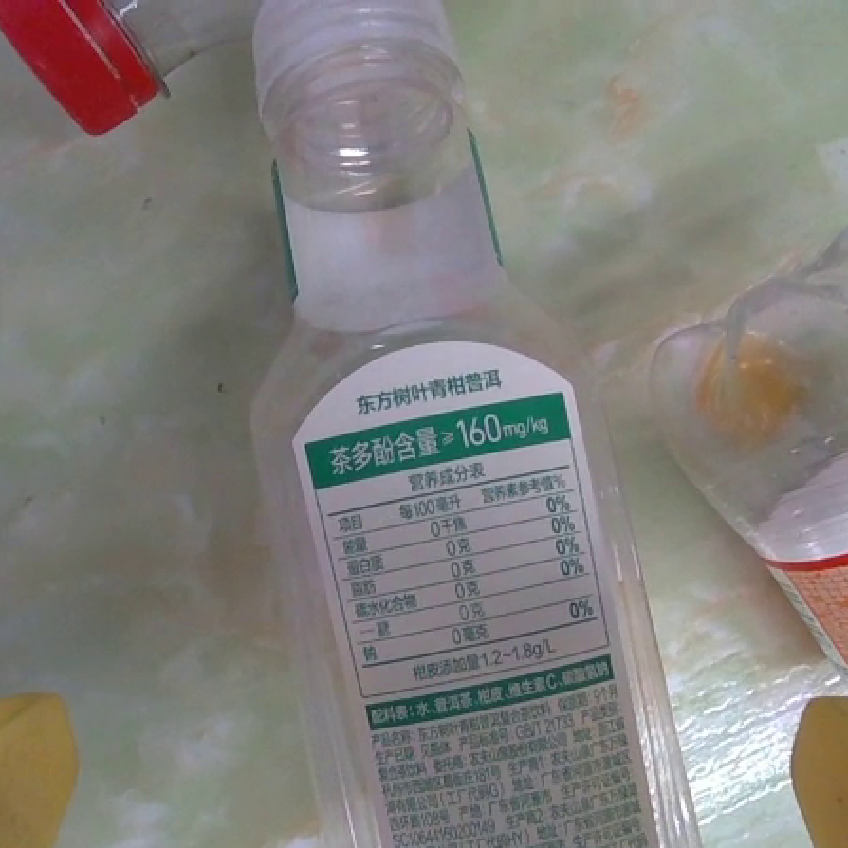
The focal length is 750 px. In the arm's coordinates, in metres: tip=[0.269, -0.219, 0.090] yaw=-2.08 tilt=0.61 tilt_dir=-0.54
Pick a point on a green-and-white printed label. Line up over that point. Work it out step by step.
Green-and-white printed label: at (461, 571)
Where the gripper would land: (429, 668)
Error right in the image ≈ 0.005 m
Error up in the image ≈ 0.014 m
Image right, in the arm's axes = (cos(yaw), sin(yaw)) = (cos(-2.08), sin(-2.08)) = (-0.487, -0.873)
Image up, in the arm's axes = (-sin(yaw), cos(yaw)) = (0.873, -0.487)
Move = error right × image right + error up × image up = 0.005 × (-0.487, -0.873) + 0.014 × (0.873, -0.487) = (0.010, -0.011) m
Goal = tip + move = (0.269, -0.219) + (0.010, -0.011) = (0.279, -0.230) m
Length of the move = √(0.010² + (-0.011)²) = 0.015 m
Lined up before moving (within 0.02 m)? 0.015 < 0.02, so yes
